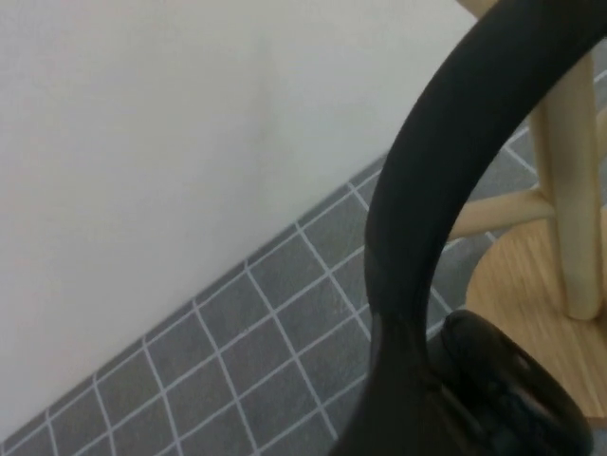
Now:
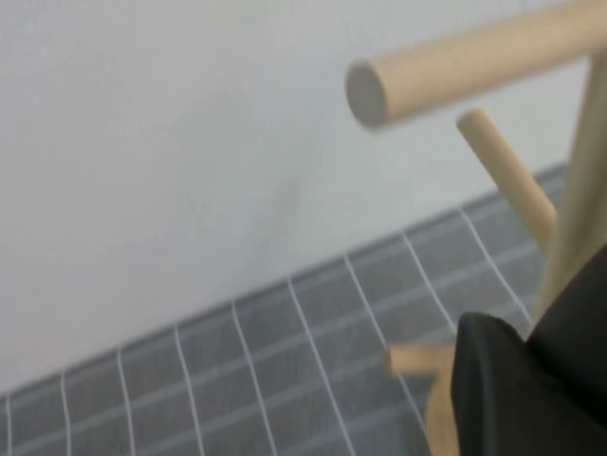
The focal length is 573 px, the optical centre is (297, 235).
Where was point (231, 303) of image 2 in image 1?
[244, 261]
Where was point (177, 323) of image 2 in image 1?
[194, 296]
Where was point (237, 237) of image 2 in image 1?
[226, 187]
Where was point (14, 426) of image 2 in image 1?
[56, 436]
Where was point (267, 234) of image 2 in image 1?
[257, 176]
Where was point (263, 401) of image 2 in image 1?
[293, 349]
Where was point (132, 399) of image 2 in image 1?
[164, 381]
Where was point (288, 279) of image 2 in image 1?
[295, 224]
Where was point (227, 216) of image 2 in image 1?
[207, 164]
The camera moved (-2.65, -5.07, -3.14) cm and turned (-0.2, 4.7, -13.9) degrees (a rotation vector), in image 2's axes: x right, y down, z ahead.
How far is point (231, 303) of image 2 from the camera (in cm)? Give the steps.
Match in image 1: (244, 261)
Lens distortion: small
With the camera's turn undone = (244, 261) rotated by (0.2, -4.7, 13.9) degrees = (192, 240)
Shift in y = 240 - 303 = -63 px
Pixels from centre = 240 - 235 = 5 px
Depth = (focal length · move down - pixels from centre · move ahead) / shift = (573 · (-5.07) - 5 · (-3.14)) / (-63) = (-2905.11 - (-15.7)) / (-63) = -2889.41 / (-63) = 45.9 cm
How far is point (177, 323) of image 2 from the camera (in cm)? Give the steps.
Match in image 1: (194, 296)
Lens distortion: small
With the camera's turn undone = (194, 296) rotated by (0.2, -4.7, 13.9) degrees = (133, 262)
Shift in y = 262 - 323 = -61 px
Pixels from centre = 262 - 235 = 27 px
Depth = (focal length · move down - pixels from centre · move ahead) / shift = (573 · (-5.07) - 27 · (-3.14)) / (-61) = (-2905.11 - (-84.78)) / (-61) = -2820.33 / (-61) = 46.2 cm
